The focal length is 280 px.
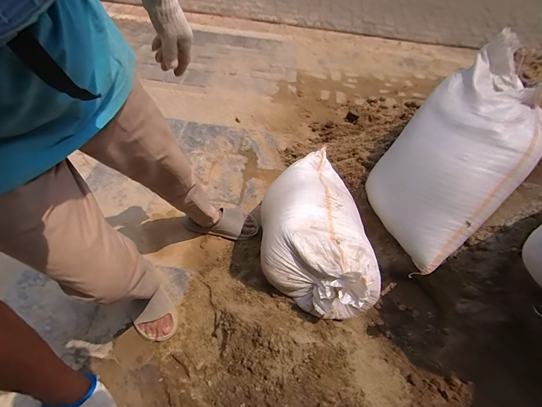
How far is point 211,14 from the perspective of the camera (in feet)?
7.98

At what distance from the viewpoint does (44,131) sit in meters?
0.37

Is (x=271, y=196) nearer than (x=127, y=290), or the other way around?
(x=127, y=290)

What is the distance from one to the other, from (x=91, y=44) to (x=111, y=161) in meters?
0.21

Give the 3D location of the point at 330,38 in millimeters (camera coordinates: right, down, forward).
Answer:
(475, -1310, 2327)

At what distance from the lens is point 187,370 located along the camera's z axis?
2.468 feet

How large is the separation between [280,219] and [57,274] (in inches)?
17.81

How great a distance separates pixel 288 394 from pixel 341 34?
2581mm

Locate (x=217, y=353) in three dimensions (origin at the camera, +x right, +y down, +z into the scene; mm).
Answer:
(-146, 408, 738)

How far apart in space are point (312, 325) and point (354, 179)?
555 millimetres

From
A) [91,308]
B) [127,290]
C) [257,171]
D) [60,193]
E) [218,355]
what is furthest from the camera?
[257,171]

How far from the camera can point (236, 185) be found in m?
1.21

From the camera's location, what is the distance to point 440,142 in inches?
31.42

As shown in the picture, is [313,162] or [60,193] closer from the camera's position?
[60,193]

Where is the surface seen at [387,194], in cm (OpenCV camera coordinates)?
(36.6, -2.6, 88.9)

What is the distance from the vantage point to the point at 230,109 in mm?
1532

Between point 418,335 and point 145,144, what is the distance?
0.90 metres

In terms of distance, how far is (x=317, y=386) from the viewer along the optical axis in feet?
1.88

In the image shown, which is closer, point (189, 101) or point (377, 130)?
point (377, 130)

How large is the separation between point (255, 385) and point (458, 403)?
22.10 inches

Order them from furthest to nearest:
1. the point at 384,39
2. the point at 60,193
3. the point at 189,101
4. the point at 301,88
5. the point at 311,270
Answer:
1. the point at 384,39
2. the point at 301,88
3. the point at 189,101
4. the point at 311,270
5. the point at 60,193

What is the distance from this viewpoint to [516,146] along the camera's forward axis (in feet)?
2.31

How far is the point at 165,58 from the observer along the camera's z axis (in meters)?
0.57
